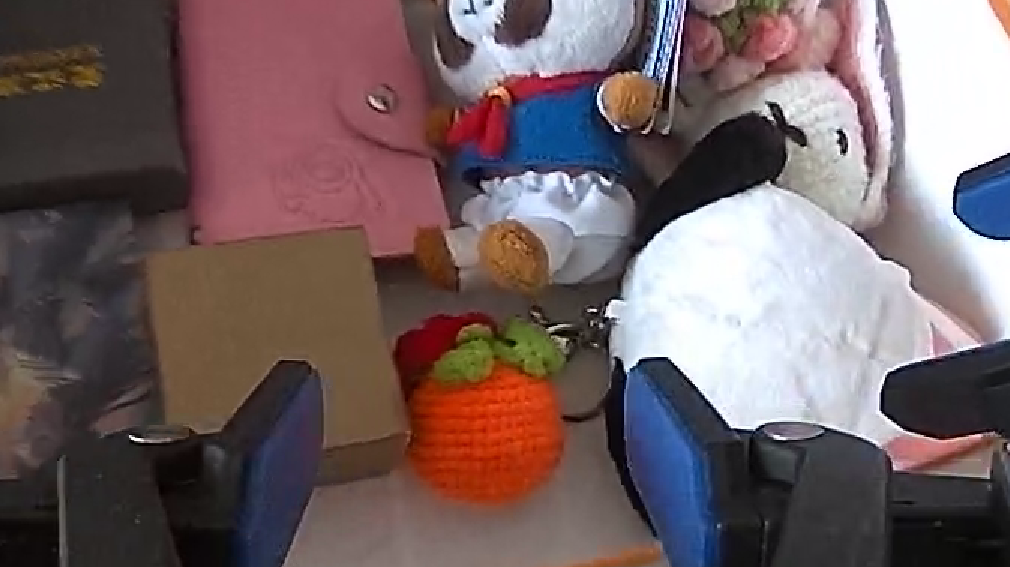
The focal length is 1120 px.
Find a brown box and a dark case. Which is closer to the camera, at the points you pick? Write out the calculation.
Brown box: pixel (239, 311), depth ~ 26.9 cm
Dark case: pixel (47, 74), depth ~ 30.5 cm
Compare the depths: 26.9 < 30.5
Closer to the camera: brown box
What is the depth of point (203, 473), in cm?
10.3
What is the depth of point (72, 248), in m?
0.291
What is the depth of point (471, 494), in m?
0.276
